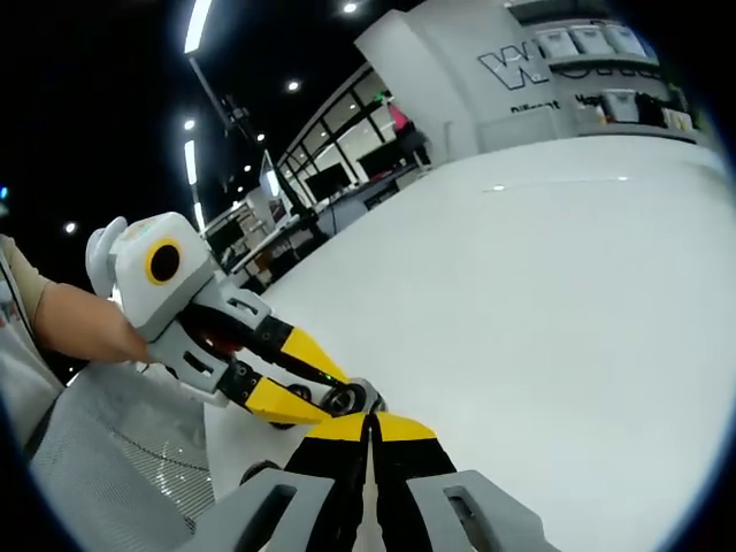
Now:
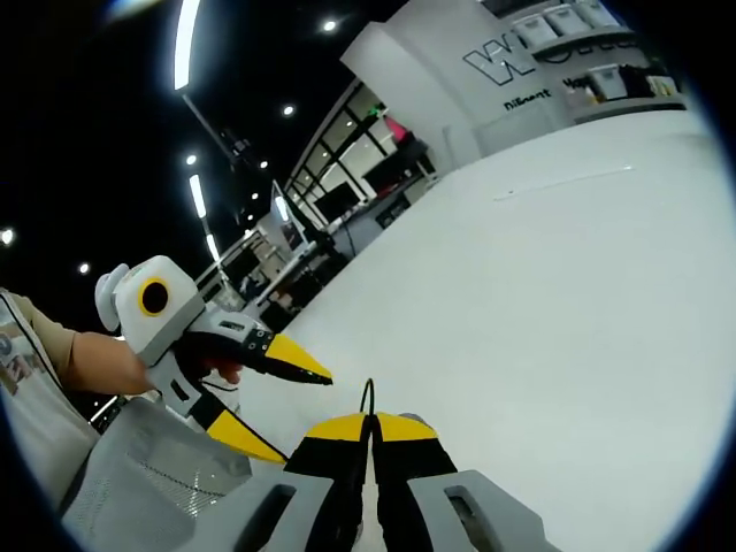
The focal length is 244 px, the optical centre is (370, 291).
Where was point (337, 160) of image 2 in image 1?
[335, 141]
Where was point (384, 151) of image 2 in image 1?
[383, 137]
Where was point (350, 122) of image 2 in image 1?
[353, 105]
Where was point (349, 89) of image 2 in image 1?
[357, 72]
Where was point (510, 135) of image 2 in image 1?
[511, 137]
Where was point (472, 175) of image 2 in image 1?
[466, 169]
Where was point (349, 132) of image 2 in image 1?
[350, 115]
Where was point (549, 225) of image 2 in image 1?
[536, 220]
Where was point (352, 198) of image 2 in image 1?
[344, 180]
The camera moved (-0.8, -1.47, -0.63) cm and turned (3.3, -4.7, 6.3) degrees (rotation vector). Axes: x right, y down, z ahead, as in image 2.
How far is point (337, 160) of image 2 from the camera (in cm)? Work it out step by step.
In image 1: (335, 141)
Lens distortion: too large to triangulate
Depth by eye ~ 367.1 cm
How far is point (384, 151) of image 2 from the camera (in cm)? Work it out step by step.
In image 1: (383, 137)
Lens distortion: too large to triangulate
Depth by eye ~ 310.9 cm
